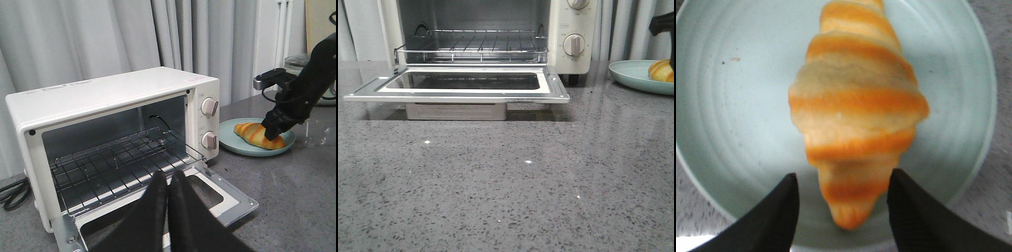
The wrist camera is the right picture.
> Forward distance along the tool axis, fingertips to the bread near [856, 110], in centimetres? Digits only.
2.2
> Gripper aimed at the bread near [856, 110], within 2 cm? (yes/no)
No
